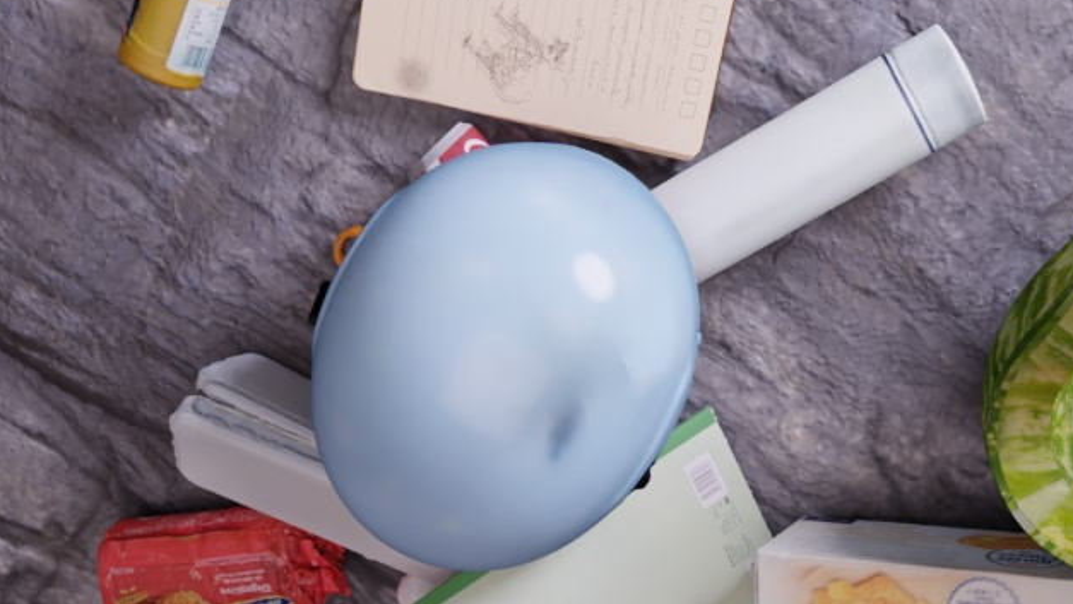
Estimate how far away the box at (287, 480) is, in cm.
102.7
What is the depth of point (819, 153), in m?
0.920
